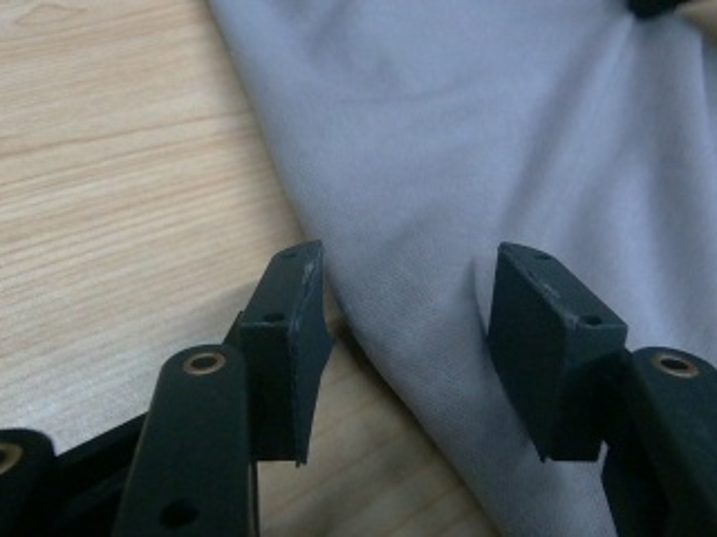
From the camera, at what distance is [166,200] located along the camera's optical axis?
13.0cm

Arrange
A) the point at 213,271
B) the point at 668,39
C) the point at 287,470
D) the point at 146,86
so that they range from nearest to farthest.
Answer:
the point at 287,470
the point at 213,271
the point at 146,86
the point at 668,39

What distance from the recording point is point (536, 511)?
84 mm

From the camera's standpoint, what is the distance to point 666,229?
0.138 m

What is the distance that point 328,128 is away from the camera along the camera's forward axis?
0.135m

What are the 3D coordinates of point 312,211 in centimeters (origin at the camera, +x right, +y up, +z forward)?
(-1.1, 1.3, 11.4)

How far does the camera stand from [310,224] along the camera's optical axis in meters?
0.112

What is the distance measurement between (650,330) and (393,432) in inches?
2.50

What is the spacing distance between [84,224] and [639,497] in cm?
12.8

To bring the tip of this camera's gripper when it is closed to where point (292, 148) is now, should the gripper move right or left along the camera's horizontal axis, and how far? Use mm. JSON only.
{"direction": "left", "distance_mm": 28}

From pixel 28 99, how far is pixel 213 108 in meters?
0.053

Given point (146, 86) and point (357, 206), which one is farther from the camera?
point (146, 86)

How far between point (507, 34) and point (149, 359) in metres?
0.162

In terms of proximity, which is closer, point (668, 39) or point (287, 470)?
point (287, 470)

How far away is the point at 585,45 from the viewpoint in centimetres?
18.1

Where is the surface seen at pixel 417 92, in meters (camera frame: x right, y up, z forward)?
(0.019, 0.055, 0.153)

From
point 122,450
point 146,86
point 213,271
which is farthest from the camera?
point 146,86

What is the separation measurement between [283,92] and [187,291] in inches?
2.56

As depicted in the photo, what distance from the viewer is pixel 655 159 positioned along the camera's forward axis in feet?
0.521

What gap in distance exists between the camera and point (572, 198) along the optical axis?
0.138 m

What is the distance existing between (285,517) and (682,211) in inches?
5.39

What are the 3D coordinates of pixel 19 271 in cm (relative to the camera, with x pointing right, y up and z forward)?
(-7.9, -0.1, 11.4)

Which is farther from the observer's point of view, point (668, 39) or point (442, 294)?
point (668, 39)

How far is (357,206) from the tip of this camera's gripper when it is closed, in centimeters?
2.6

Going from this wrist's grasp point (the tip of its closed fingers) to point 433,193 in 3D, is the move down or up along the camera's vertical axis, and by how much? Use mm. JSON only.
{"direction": "up", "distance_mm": 27}

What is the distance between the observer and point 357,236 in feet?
0.367

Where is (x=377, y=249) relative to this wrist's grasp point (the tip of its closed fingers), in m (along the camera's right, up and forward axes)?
(-0.007, 0.012, -0.003)
